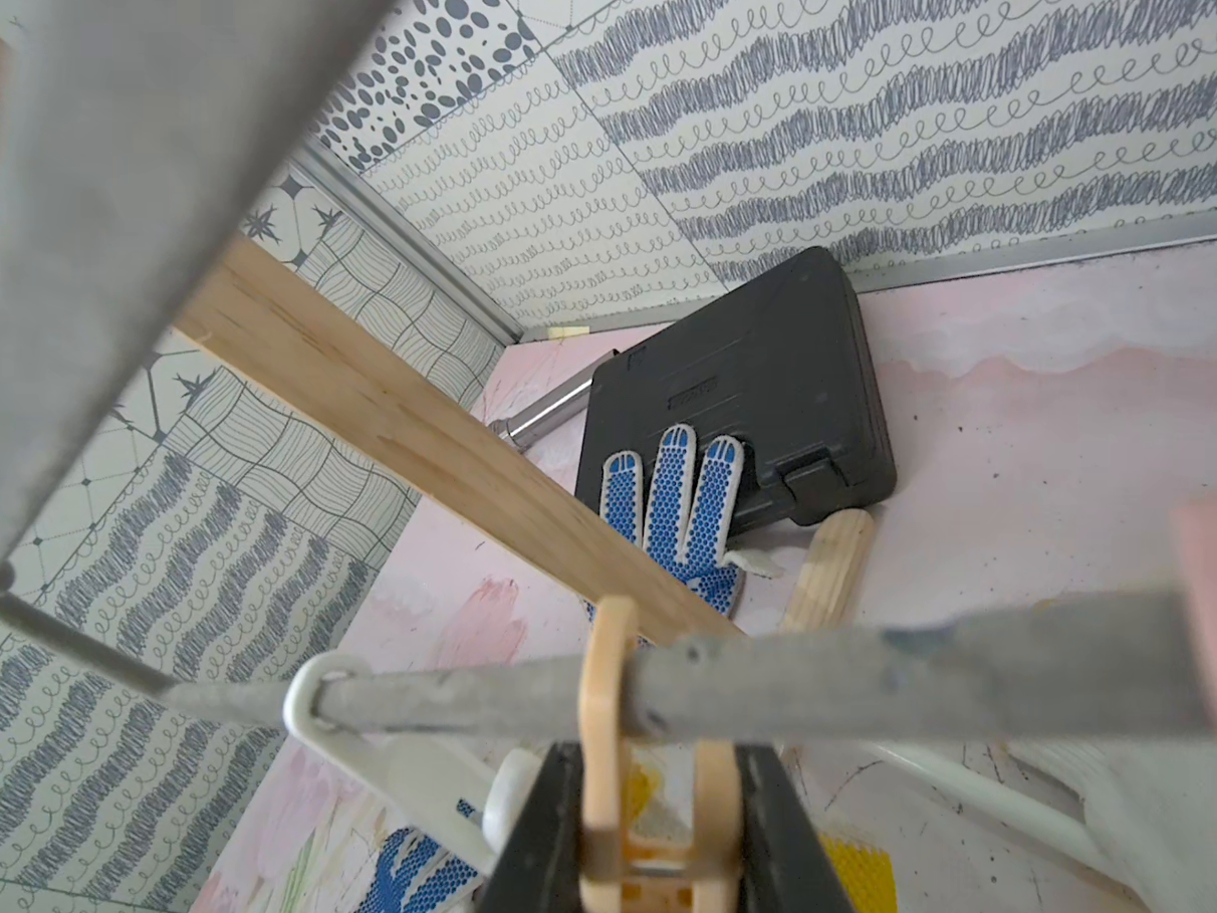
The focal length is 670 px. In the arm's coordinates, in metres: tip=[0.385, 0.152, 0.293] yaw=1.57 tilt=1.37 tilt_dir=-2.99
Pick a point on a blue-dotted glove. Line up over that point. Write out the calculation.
Blue-dotted glove: at (689, 546)
Where the gripper would land: (653, 774)
Offset right in the image ~ -0.131 m, ignoring height (the point only appears right of the landing spot because of the viewpoint)
Offset up in the image ~ 0.232 m
Image right, in the arm's axes = (cos(yaw), sin(yaw)) = (cos(1.57), sin(1.57)) = (0.001, 1.000)
Image up, in the arm's axes = (-sin(yaw), cos(yaw)) = (-1.000, 0.001)
Move = offset right * image right + offset up * image up = -0.131 * (0.001, 1.000) + 0.232 * (-1.000, 0.001) = (-0.232, -0.131) m
Target = tip + move = (0.385, 0.152) + (-0.232, -0.131) = (0.153, 0.021) m
Length of the move = sqrt((-0.232)**2 + (-0.131)**2) = 0.266 m
Lined up to begin with (within 0.02 m)? 0.266 >= 0.02, so no
